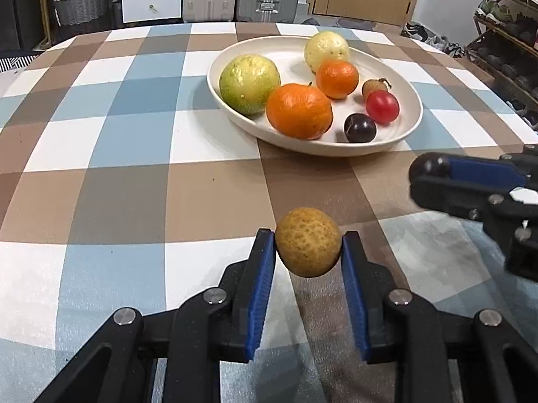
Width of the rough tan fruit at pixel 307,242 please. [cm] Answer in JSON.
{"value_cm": 2.4}
